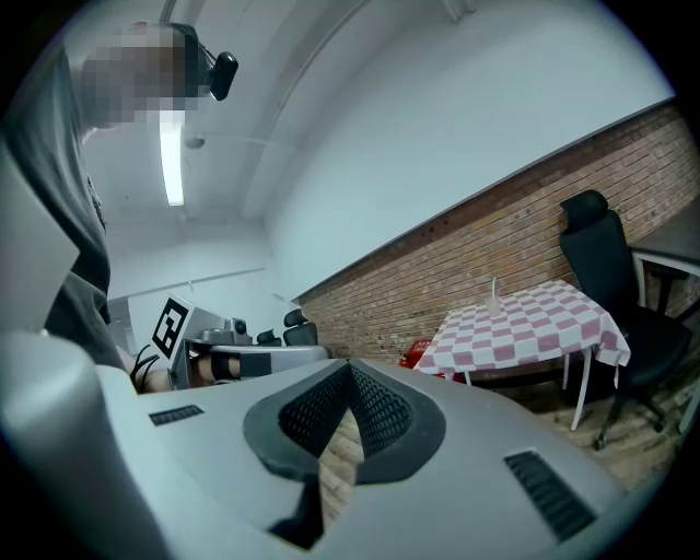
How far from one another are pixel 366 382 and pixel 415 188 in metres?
1.25

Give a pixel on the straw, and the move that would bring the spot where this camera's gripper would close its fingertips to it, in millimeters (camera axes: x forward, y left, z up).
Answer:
(493, 289), offset (637, -796, -5)

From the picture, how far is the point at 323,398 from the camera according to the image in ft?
0.25

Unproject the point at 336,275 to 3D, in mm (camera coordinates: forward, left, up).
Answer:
(2008, 174, 45)

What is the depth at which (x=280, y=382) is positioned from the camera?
70mm

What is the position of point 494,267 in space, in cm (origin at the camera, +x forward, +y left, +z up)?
(88.9, -95.5, 7.5)

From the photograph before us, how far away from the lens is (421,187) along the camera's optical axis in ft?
3.28

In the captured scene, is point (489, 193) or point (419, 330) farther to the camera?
point (419, 330)

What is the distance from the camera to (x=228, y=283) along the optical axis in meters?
2.26

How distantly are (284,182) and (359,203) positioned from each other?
154.5 centimetres

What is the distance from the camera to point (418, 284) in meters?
1.31

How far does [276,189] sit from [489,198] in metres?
2.79

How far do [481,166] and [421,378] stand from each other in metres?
1.20

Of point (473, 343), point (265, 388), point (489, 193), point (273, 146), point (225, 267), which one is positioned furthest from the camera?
point (225, 267)

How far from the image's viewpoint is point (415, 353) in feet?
3.92

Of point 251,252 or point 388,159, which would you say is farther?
point 251,252

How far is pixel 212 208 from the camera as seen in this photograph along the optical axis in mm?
2144

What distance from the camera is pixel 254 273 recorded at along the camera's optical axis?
261.4cm
